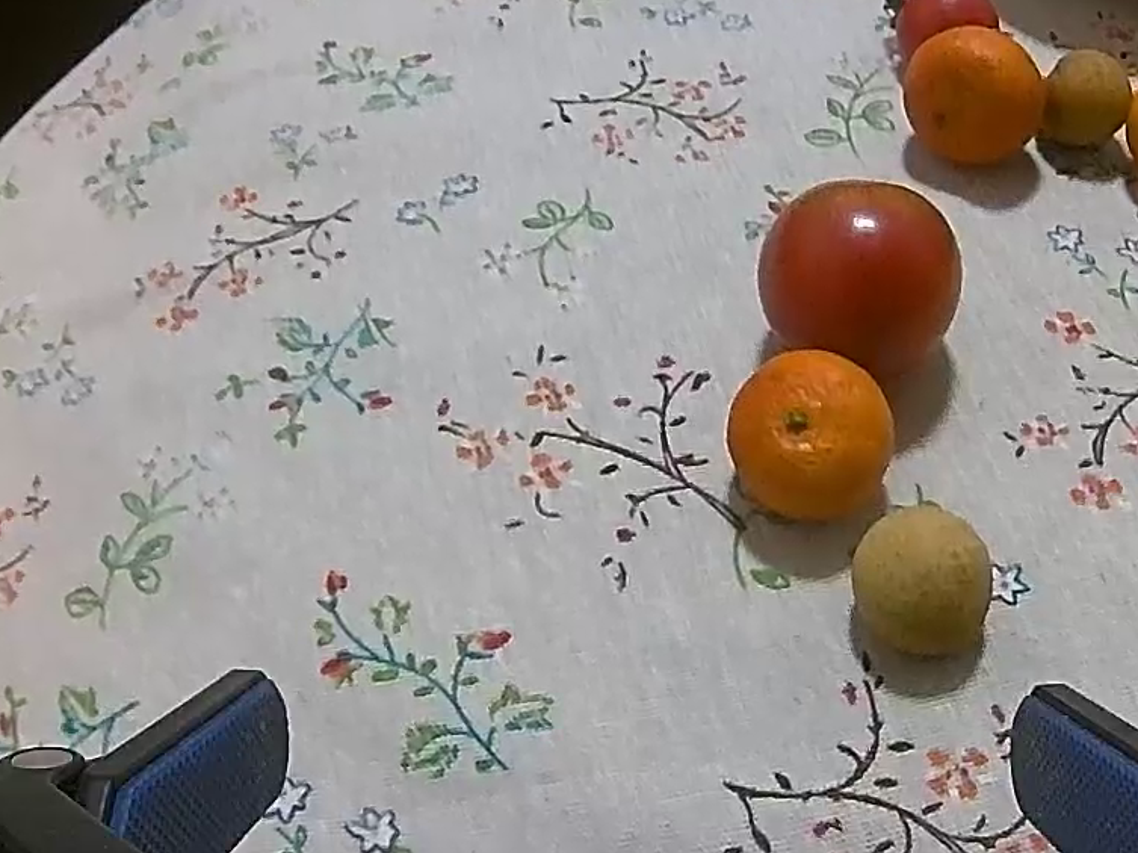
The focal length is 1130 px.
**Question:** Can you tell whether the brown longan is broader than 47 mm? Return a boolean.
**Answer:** False

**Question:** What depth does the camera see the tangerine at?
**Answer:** 202 mm

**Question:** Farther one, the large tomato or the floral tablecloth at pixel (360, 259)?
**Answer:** The floral tablecloth

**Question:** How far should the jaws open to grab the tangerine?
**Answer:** 31 mm

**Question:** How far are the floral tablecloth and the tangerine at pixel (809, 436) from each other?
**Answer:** 131 mm

